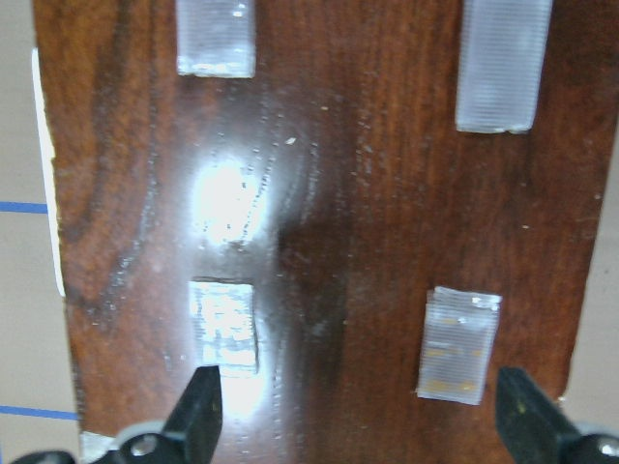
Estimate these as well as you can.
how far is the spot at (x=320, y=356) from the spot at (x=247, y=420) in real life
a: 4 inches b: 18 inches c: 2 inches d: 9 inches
c: 2 inches
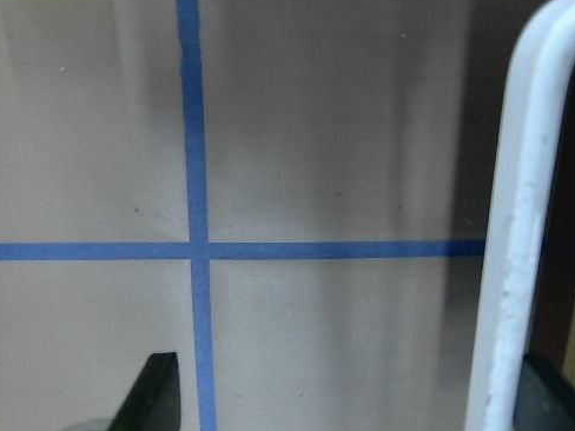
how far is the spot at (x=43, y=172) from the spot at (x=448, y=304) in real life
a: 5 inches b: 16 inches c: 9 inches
c: 9 inches
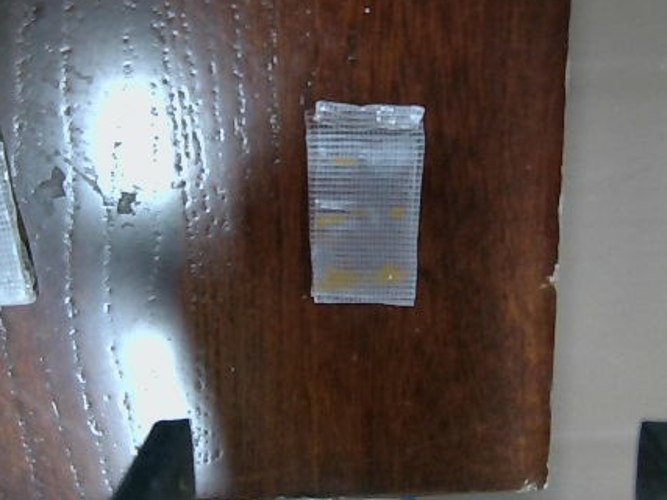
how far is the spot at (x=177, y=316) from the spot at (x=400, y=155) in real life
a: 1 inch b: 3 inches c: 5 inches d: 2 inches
b: 3 inches
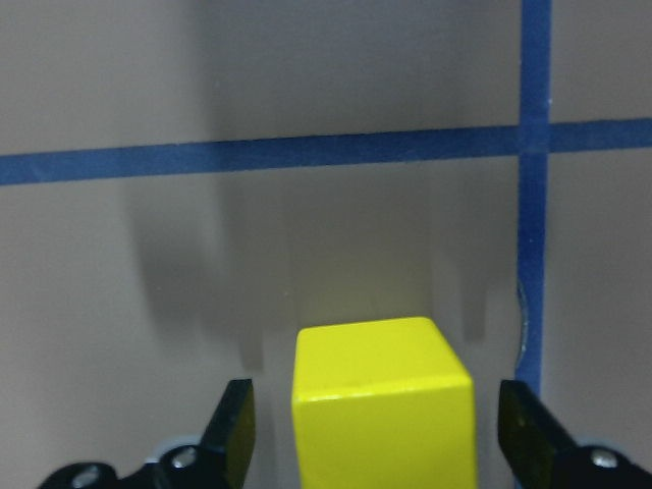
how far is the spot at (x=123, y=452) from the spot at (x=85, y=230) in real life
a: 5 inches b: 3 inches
b: 3 inches
